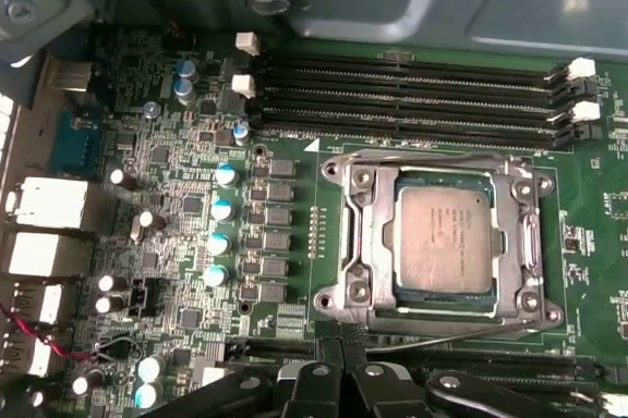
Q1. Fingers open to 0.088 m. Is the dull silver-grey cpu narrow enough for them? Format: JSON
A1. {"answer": true}

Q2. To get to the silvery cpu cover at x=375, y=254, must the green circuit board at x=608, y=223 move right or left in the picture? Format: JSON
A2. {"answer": "left"}

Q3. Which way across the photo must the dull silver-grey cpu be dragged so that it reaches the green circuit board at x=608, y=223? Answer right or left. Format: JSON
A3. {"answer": "right"}

